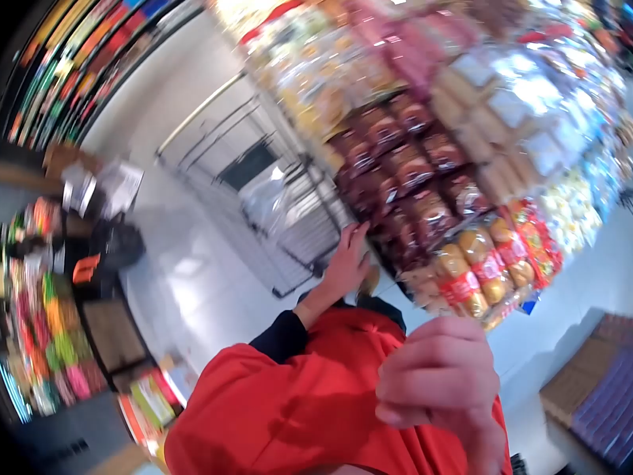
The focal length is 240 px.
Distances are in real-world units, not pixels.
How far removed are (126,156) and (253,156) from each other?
205.0cm

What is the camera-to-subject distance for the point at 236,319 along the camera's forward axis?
187.4 cm

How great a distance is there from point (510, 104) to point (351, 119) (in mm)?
332

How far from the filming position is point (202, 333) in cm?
192.6

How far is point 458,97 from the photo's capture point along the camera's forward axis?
0.335 metres

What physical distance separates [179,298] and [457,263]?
2.230 m

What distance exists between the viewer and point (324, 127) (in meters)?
0.536

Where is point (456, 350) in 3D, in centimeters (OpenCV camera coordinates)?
(7.8, 6.5, 11.1)

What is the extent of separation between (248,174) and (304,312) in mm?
834

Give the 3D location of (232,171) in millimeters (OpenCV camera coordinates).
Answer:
(-387, -302, 1046)

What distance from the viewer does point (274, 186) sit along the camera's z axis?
1.139 meters

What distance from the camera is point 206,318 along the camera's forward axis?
1.925 meters

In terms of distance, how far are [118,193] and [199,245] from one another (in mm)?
1327

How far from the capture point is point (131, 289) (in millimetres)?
1995

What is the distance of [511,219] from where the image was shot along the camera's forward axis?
1.343 ft

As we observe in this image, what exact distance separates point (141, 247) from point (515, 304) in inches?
109.28

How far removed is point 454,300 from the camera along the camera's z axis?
17.72 inches

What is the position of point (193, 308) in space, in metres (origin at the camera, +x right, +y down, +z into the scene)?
(-1.126, 0.632, 1.940)
